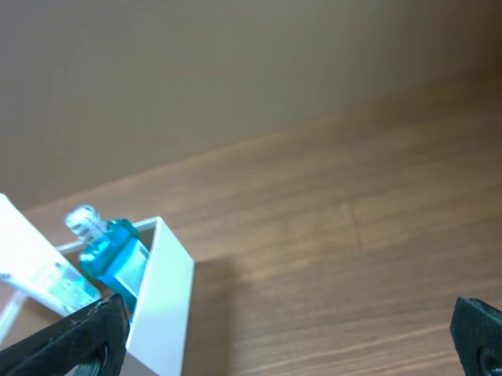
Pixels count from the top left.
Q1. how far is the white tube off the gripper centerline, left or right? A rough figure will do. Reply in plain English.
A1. 327 millimeters left or so.

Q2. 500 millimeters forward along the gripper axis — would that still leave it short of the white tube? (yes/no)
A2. No

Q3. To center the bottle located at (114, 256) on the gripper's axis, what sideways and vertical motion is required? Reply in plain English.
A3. The gripper should go 218 millimeters left and 169 millimeters down.

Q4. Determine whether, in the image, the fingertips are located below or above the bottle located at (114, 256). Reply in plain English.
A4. In the image, the fingertips are below the bottle located at (114, 256).

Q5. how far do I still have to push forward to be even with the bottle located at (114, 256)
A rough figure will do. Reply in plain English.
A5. 255 millimeters more.

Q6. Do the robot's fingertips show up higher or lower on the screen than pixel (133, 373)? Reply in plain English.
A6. The robot's fingertips are higher in the photo.

